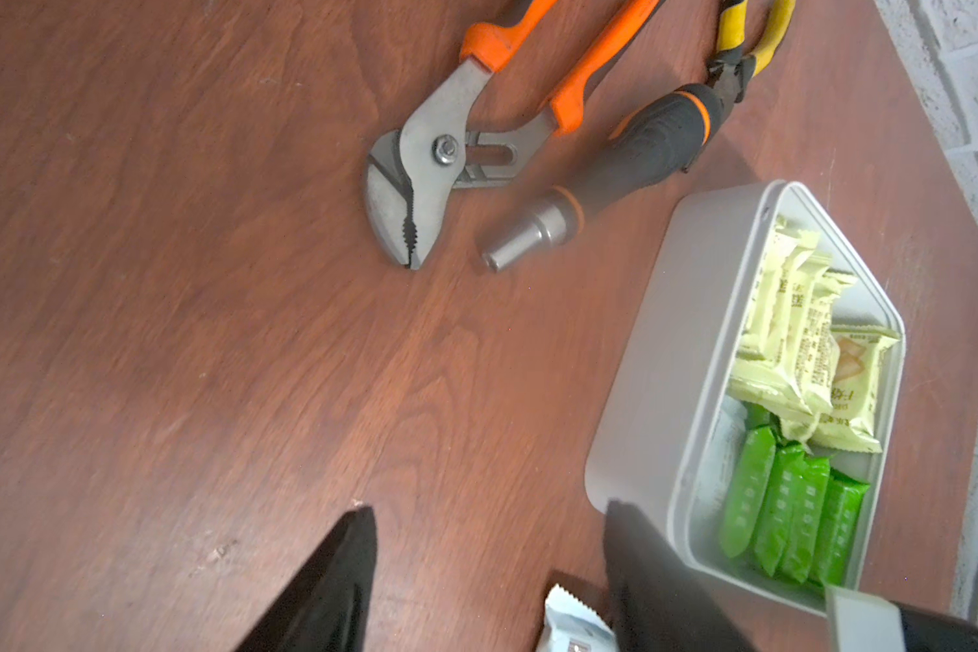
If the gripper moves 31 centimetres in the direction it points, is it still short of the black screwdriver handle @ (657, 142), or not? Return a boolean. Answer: False
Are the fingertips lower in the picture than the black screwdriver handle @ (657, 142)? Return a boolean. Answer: True
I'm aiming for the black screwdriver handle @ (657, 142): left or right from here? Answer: right
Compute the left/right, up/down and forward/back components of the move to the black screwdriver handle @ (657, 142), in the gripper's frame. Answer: 7.7 centimetres right; 4.5 centimetres up; 14.9 centimetres forward
